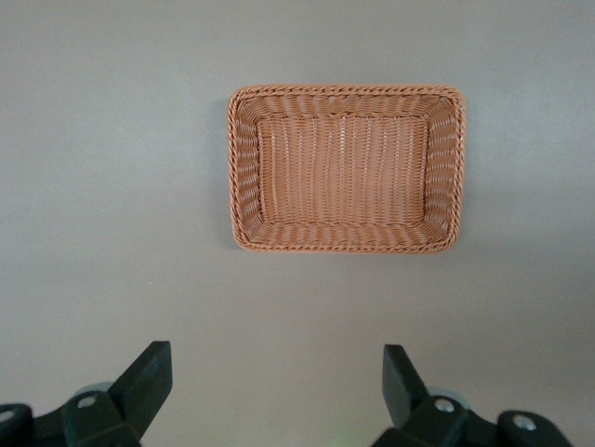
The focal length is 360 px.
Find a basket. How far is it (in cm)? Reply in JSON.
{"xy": [341, 168], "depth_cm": 59.1}
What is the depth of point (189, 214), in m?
0.615
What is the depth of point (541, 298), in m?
0.620
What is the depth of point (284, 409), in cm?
67.2
